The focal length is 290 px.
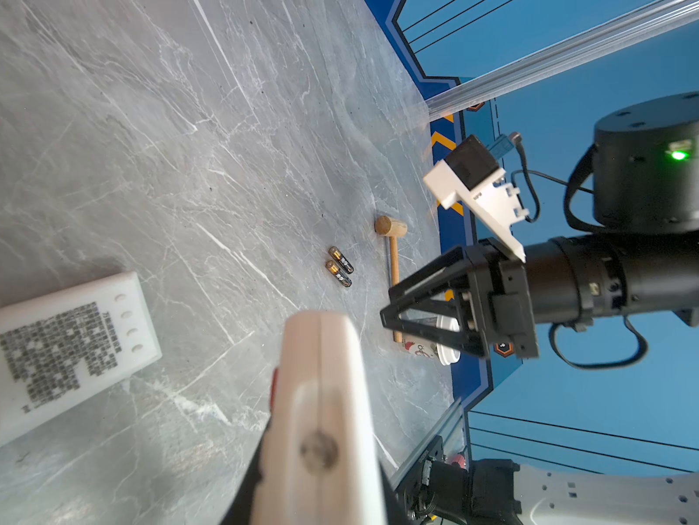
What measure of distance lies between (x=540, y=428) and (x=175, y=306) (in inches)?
32.16

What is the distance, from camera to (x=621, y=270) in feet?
0.709

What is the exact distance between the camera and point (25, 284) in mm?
118

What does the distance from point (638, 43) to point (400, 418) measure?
853 mm

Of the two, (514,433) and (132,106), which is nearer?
(132,106)

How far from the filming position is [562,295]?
0.224 m

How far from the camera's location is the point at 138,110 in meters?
0.167

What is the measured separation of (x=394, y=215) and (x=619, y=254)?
13.05 inches

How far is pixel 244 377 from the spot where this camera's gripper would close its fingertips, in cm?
14.8

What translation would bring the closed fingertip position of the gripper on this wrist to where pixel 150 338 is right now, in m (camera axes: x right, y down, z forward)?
(-0.096, -0.011, 0.055)

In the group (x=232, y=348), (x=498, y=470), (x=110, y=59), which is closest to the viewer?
(x=110, y=59)

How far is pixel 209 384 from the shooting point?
0.195 m

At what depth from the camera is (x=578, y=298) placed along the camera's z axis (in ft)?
0.729

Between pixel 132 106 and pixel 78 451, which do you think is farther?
pixel 132 106

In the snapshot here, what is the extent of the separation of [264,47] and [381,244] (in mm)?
285

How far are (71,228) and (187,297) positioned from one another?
72 millimetres

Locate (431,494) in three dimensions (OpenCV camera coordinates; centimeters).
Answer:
(12.0, 32.6, 46.8)

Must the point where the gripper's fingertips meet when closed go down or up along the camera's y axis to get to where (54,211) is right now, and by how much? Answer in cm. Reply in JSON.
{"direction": "up", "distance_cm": 7.3}

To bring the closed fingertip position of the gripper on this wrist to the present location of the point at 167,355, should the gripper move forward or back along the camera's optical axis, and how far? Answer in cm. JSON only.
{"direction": "forward", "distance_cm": 7.7}

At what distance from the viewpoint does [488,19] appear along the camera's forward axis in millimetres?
629

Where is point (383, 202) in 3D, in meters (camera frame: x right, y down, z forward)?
(0.052, -0.092, 0.489)

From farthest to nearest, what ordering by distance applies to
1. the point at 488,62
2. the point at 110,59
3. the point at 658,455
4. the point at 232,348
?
1. the point at 488,62
2. the point at 658,455
3. the point at 232,348
4. the point at 110,59

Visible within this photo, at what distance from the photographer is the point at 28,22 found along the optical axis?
125 millimetres

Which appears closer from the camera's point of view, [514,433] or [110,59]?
[110,59]

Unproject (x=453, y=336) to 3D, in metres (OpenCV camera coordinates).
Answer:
(0.077, 0.053, 0.237)

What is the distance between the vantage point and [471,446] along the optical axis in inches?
30.64

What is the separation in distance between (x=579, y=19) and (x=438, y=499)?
34.93 inches
